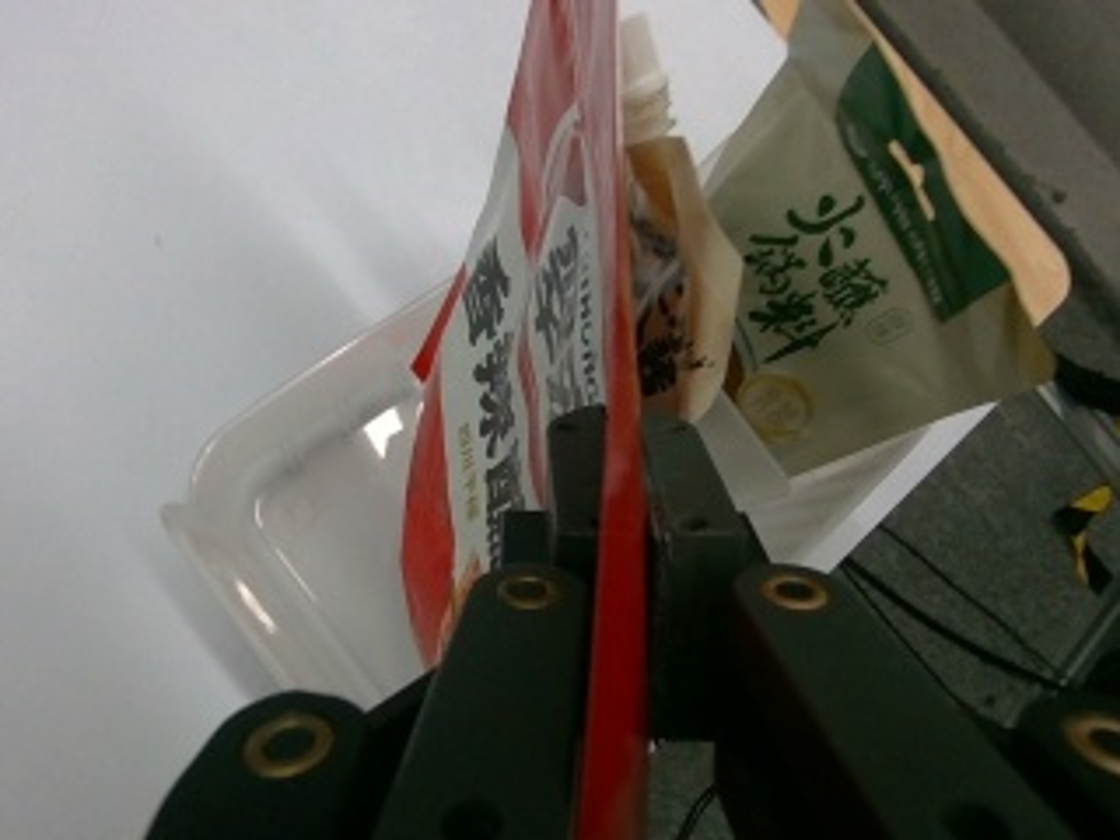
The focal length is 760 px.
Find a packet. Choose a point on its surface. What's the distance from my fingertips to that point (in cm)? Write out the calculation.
Where the fingertips would meet: pixel (608, 463), depth ≈ 11.2 cm
Packet: pixel (887, 341), depth ≈ 25.1 cm
Forward = object depth - fingertip depth = 25.1 - 11.2 = 13.9 cm
Right of the fingertips ≈ 10.4 cm
Down from the fingertips ≈ -3.2 cm
Total distance = √(forward² + right² + down²) = √(13.9² + 10.4² + (-3.2)²) = 17.7 cm
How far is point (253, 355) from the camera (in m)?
0.298
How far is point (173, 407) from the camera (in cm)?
28.5
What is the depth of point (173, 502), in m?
0.276
